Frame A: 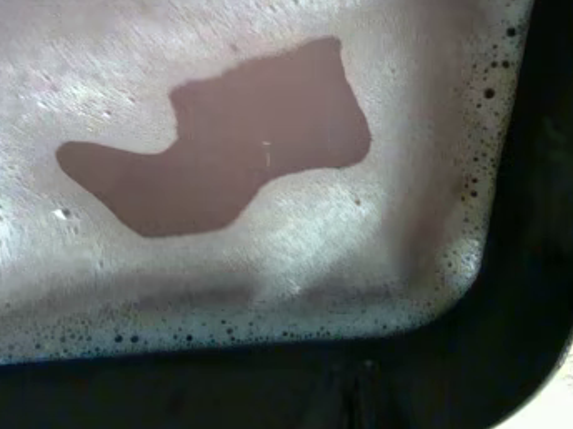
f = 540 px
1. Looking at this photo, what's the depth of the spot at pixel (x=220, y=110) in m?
0.092
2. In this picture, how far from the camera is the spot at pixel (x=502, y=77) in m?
0.092
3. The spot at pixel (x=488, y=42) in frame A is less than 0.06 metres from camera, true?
No
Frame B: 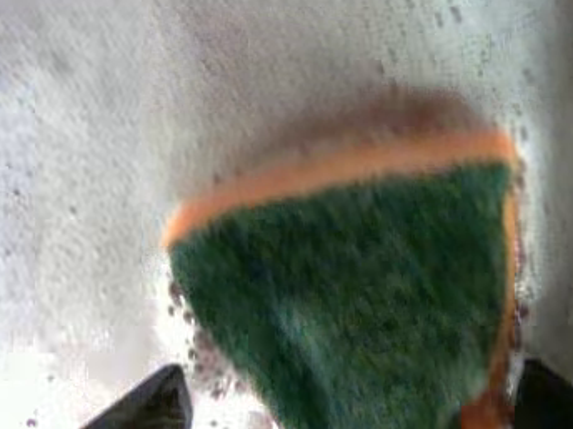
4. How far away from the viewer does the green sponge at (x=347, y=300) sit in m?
0.084
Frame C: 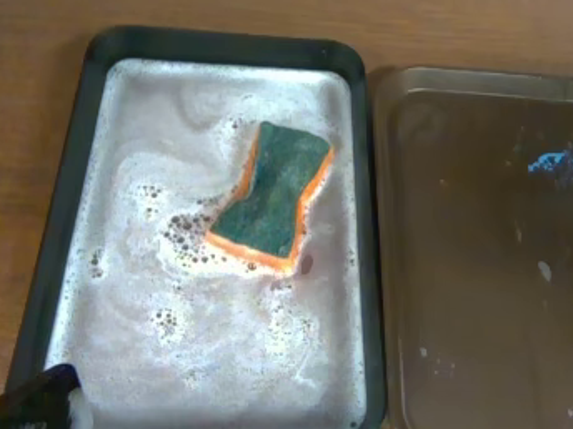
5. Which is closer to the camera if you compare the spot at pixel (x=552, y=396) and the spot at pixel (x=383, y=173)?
spot at pixel (x=552, y=396)
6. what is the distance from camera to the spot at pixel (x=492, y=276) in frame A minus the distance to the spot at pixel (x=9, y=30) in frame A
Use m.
0.023
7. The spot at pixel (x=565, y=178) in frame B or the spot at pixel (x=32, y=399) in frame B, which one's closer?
spot at pixel (x=565, y=178) in frame B
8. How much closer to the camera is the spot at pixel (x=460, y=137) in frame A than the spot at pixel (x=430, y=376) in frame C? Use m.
0.221
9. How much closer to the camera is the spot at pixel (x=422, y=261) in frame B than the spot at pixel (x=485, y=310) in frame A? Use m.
0.026
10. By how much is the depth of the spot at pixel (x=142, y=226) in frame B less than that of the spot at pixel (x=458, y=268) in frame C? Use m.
0.250
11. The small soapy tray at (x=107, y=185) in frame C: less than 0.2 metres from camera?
No
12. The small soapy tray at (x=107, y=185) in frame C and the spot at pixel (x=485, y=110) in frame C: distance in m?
0.281
